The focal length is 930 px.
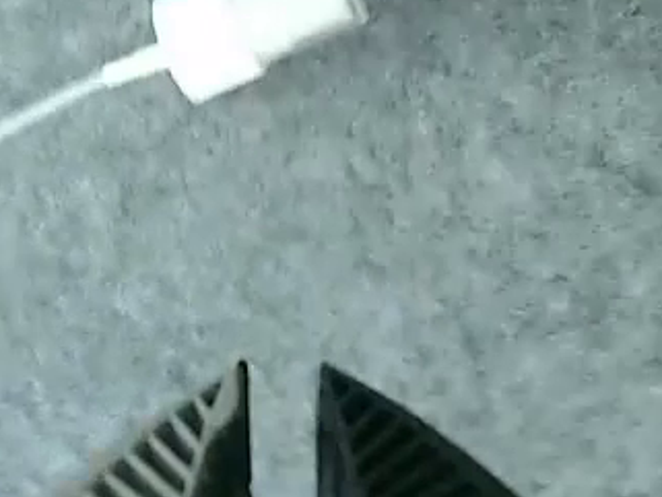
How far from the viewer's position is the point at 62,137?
22.3 centimetres

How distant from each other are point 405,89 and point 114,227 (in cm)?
7.7

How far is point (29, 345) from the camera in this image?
0.771 ft

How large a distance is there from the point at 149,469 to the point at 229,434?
0.016m

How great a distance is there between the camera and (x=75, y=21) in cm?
21.7

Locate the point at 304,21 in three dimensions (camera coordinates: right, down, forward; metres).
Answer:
(-0.006, -0.049, 0.203)

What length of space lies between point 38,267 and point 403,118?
3.83 inches

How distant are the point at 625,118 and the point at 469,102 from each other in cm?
3.3

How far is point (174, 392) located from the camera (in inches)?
9.07

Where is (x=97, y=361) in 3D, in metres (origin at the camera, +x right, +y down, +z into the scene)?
(-0.058, 0.028, 0.233)

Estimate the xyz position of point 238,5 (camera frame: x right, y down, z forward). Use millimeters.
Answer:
(-20, -52, 204)

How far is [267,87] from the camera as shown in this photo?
0.211 m

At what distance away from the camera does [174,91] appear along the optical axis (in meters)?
0.216

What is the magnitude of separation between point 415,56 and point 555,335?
0.070 meters

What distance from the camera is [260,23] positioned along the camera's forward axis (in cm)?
20.4

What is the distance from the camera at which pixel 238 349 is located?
0.740ft

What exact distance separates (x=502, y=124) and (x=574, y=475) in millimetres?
84

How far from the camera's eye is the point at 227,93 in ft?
0.702
